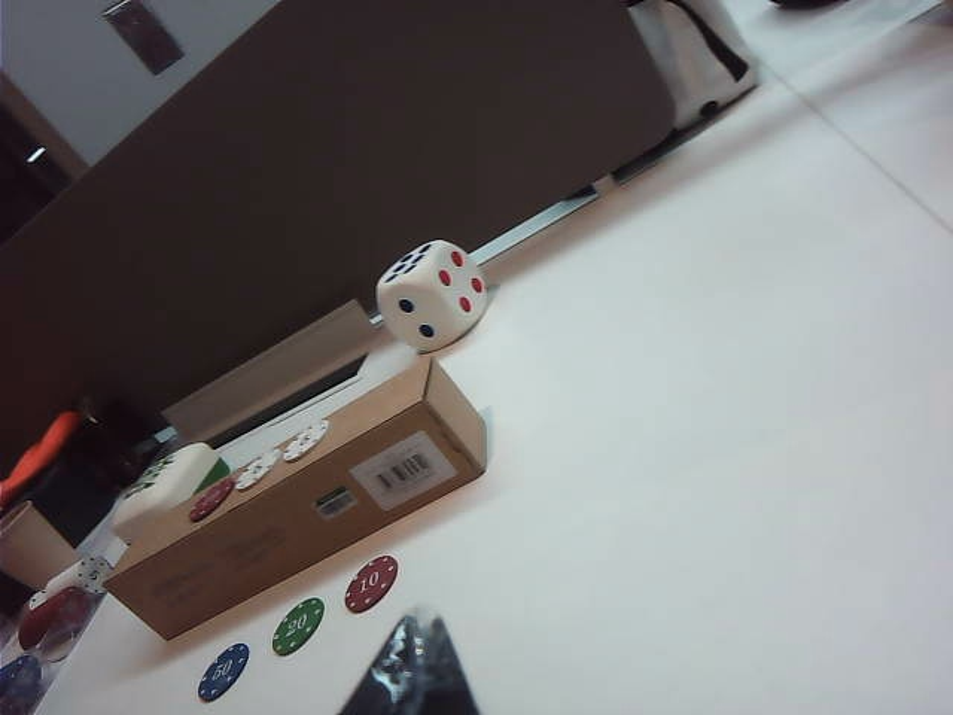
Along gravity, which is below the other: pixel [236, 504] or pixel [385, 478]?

Pixel [385, 478].

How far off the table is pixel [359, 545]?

0.0 inches.

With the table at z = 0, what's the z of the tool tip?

6.3 inches.

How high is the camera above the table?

8.7 inches.

